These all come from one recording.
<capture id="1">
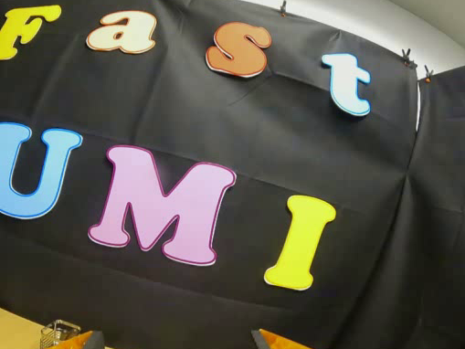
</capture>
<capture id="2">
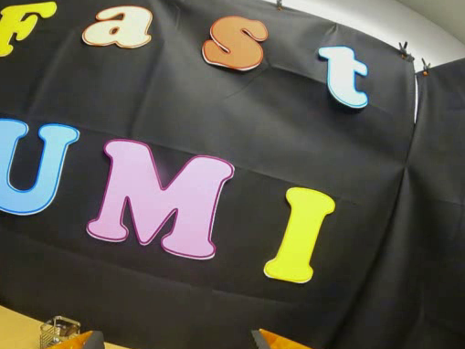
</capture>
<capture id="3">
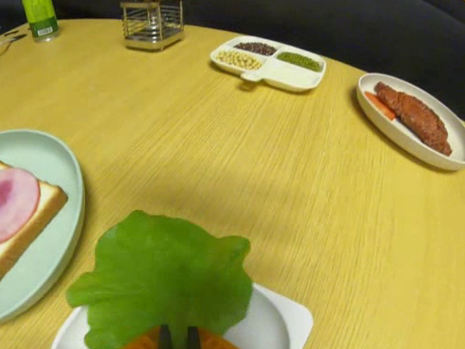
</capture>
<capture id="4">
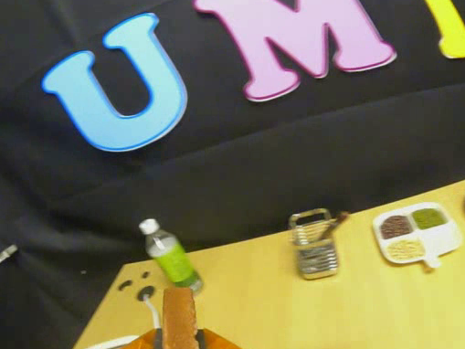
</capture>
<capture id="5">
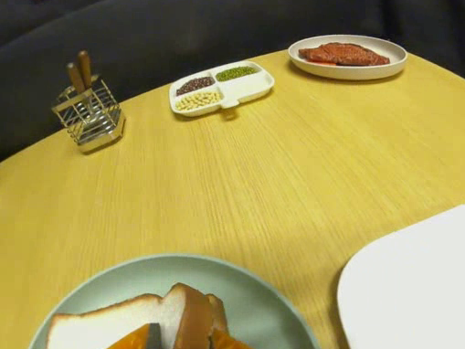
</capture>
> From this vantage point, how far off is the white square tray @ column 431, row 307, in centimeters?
Maybe 14.5 centimeters.
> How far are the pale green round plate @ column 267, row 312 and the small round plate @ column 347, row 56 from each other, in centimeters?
Roughly 42.5 centimeters.
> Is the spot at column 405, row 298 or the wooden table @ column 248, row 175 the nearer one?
The spot at column 405, row 298 is nearer.
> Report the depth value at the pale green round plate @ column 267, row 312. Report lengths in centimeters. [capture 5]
About 16.5 centimeters.
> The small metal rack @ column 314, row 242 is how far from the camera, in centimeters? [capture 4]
It's about 52.6 centimeters away.
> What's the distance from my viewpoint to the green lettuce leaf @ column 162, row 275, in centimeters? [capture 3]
16.1 centimeters.
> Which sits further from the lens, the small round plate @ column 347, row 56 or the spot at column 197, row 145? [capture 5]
Farther: the small round plate @ column 347, row 56
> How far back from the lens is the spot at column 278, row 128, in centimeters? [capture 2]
Close to 85.2 centimeters.
